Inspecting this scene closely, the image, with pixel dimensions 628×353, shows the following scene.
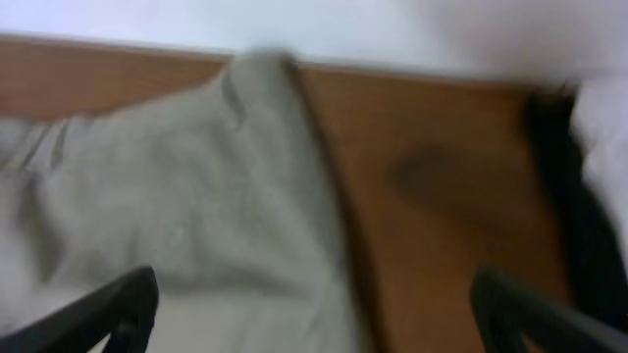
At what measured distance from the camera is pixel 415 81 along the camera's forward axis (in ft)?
0.82

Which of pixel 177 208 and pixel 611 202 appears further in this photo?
pixel 177 208

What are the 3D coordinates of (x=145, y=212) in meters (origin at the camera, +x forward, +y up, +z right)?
(0.259, -0.030, -0.135)

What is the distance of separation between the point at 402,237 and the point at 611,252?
117 mm

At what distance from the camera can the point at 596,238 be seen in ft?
0.62

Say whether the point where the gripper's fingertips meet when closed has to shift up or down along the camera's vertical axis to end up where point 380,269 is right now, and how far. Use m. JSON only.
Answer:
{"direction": "down", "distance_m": 0.029}

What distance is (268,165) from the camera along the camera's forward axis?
25.3 cm

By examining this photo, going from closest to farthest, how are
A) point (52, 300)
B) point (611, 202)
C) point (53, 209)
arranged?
point (611, 202)
point (52, 300)
point (53, 209)

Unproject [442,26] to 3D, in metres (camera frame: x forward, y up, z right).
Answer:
(0.200, 0.094, 0.083)

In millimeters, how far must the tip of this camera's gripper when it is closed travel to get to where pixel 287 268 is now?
136

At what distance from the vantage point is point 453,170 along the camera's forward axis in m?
0.23

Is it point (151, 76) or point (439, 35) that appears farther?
point (151, 76)

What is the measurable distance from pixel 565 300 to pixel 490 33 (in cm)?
16.9

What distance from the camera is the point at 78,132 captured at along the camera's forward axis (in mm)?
296

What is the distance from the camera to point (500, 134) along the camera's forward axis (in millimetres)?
227

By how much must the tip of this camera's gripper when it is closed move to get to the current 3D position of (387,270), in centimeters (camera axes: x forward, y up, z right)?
(11.9, -2.9, 5.1)

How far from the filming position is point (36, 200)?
0.921 ft

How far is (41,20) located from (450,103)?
1.278 ft

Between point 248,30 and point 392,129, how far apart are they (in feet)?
0.45

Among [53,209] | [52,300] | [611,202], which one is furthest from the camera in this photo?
[53,209]

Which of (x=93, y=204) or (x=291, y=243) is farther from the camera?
(x=93, y=204)

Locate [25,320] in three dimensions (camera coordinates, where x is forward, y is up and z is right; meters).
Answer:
(0.248, -0.114, -0.224)

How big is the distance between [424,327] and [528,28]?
0.19m

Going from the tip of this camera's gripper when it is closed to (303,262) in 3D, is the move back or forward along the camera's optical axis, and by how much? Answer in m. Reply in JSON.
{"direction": "forward", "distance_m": 0.131}

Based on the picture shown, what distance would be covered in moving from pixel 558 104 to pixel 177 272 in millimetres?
299

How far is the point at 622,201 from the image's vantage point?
18.6cm

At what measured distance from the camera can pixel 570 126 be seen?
0.21 m
